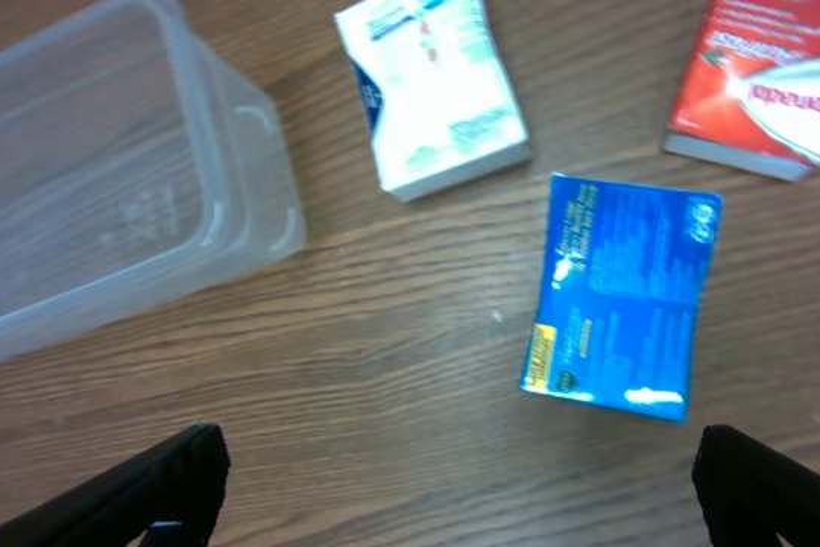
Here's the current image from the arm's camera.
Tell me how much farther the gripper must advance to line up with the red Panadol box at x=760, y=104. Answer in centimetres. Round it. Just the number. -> 17
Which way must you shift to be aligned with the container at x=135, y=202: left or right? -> left
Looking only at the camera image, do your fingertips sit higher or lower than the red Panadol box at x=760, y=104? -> Lower.
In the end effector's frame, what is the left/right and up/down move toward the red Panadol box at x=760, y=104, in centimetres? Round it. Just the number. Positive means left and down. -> (-14, -5)
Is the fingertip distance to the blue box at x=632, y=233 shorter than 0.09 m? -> No.
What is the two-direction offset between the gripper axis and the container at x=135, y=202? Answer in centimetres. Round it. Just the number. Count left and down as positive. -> (22, 3)
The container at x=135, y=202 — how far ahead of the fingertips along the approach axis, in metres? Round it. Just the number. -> 0.26
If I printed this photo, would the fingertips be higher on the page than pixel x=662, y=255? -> No.
